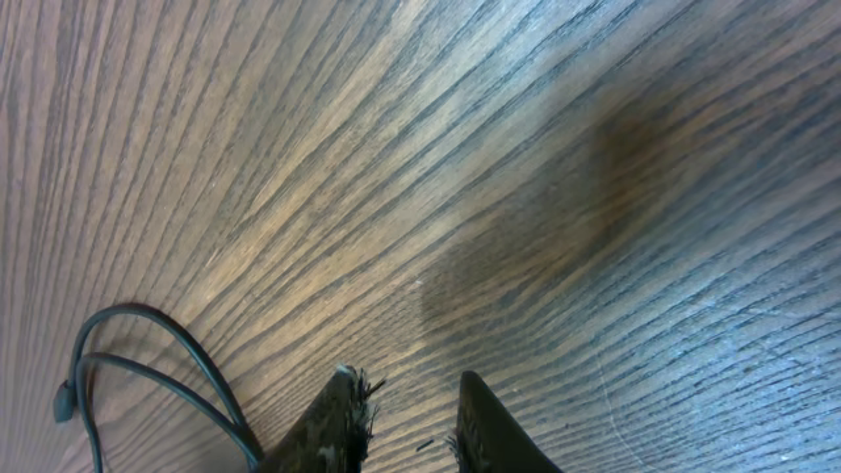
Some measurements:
Q1. Where is the smaller plug near (66, 396) relative to my fingertips, in my own frame (mm)?
A1. left: 211 millimeters, then down: 123 millimeters, then forward: 117 millimeters

